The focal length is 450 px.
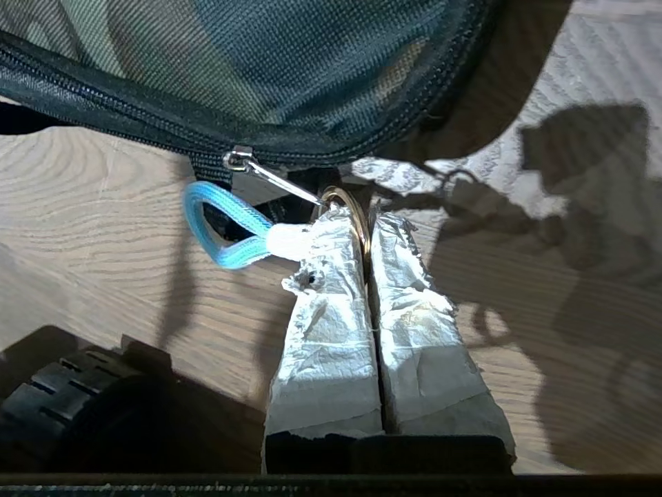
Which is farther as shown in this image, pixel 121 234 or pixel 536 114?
pixel 121 234

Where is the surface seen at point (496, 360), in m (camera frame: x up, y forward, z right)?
(-0.077, 0.301, 0.113)

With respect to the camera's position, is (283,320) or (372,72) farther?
(283,320)

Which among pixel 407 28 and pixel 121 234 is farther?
pixel 121 234

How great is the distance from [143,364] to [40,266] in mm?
140

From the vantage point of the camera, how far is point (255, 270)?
13.45 inches

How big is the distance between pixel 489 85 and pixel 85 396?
0.346 metres

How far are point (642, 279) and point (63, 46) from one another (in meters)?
0.312

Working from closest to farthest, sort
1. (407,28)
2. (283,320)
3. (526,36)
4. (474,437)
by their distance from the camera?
(474,437)
(407,28)
(526,36)
(283,320)

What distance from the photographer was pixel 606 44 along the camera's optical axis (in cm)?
23.8

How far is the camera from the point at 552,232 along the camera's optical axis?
0.270 meters

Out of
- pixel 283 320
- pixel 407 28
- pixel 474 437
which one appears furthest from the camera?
pixel 283 320

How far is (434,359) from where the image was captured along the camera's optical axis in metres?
0.078

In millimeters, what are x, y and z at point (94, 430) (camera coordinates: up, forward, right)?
(-134, 316, -174)

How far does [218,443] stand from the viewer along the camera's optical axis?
40.4 centimetres

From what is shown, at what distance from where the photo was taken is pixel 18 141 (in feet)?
1.266

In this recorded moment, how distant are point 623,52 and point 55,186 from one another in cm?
43.4

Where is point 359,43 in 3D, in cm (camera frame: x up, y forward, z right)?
(5.8, 12.4, 0.8)

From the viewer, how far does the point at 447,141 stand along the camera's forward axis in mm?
276

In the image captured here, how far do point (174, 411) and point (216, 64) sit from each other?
36.4 cm

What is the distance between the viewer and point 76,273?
0.405 m

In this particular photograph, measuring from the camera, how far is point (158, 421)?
15.67 inches
